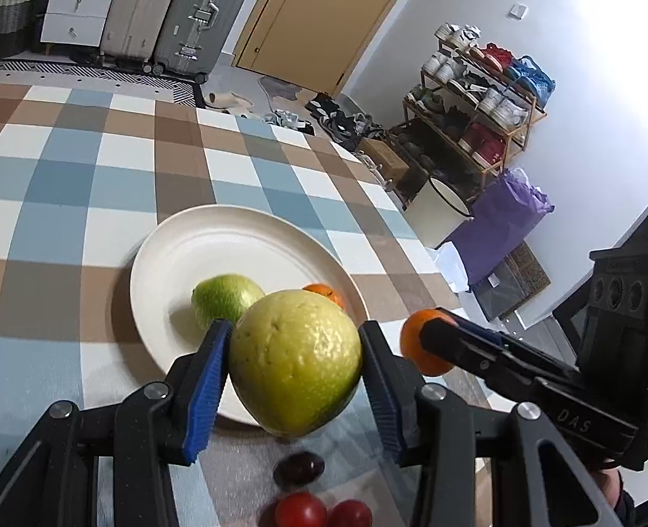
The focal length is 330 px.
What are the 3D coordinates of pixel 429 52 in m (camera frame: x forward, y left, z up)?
(2.056, -0.839, 1.569)

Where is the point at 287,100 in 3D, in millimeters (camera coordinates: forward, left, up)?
(2154, 249, 1153)

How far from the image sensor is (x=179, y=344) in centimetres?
23.4

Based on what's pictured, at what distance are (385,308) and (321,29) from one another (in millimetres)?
2649

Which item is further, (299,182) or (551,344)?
(551,344)

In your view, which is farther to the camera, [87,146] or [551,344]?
[551,344]

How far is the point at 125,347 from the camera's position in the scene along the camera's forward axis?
0.210 m

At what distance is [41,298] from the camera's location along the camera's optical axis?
0.187 meters

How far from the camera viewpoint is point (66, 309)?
0.643 feet

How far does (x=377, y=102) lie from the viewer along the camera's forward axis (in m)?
2.502

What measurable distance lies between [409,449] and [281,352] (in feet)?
0.145

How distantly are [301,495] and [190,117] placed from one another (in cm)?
51.7

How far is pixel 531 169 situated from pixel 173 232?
1.888 m

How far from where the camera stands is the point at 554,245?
1.480m

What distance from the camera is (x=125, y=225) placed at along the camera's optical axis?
10.88 inches

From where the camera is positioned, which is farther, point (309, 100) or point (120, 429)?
point (309, 100)

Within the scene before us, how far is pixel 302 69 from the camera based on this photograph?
246.7 cm
